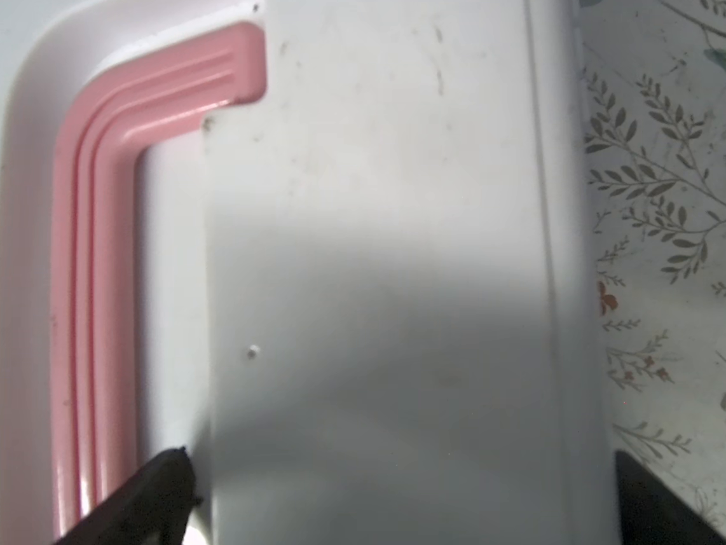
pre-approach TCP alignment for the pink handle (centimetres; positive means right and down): -5.3, -7.0
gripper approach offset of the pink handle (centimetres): 3.4
